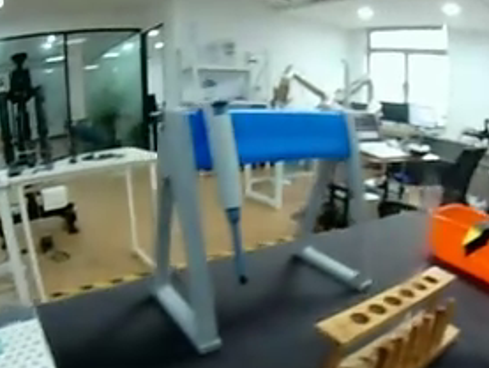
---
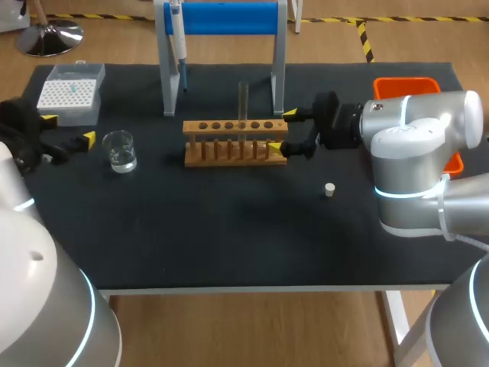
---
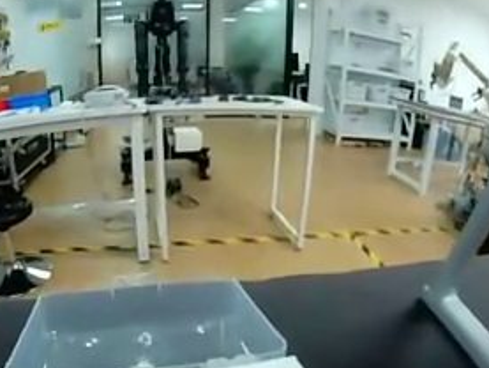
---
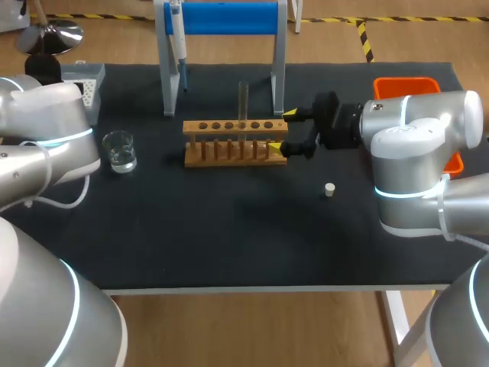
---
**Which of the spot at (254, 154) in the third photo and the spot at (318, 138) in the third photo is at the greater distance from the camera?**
The spot at (318, 138) in the third photo

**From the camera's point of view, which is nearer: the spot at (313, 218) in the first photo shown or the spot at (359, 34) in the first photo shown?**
The spot at (313, 218) in the first photo shown

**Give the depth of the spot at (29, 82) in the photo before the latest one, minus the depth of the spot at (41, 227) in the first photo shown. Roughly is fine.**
-0.4m

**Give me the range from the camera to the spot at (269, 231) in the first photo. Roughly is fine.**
3.0m

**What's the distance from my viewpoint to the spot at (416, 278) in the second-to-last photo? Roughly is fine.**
0.3m

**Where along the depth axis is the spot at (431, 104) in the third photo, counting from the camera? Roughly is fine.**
3.2m

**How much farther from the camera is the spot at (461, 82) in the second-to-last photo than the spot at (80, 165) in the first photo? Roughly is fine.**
2.8m

